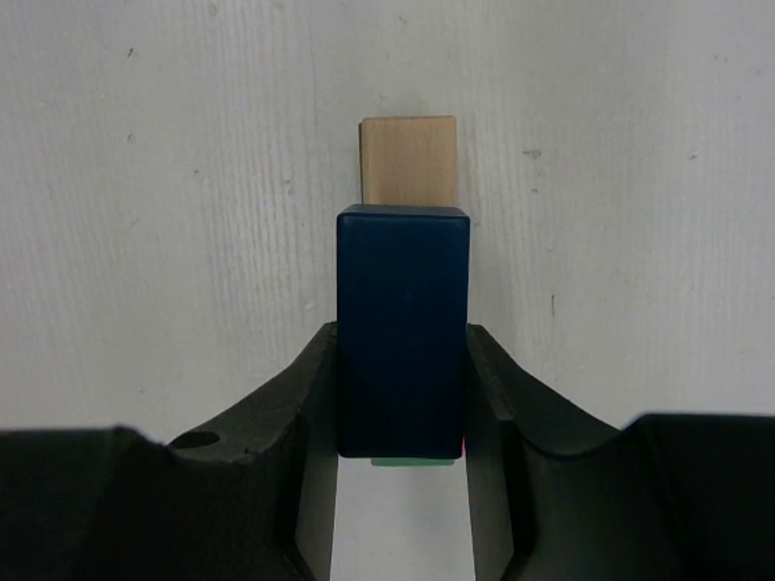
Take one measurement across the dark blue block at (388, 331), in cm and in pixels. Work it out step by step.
Physical size ≈ 2.9 cm
Edge pixels: (338, 330), (464, 333)
Size in pixels = √((464 − 338)² + (333 − 330)²) = 126 px
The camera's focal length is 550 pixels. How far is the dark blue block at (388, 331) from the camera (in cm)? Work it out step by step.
Distance = focal length × physical size / size in pixels = 550 × 2.9 / 126 = 12.7 cm
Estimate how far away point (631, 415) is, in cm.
22.9
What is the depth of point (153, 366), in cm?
22.2
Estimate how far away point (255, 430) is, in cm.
7.6
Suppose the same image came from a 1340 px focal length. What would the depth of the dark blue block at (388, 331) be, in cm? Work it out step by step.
Distance = focal length × physical size / size in pixels = 1340 × 2.9 / 126 = 30.8 cm
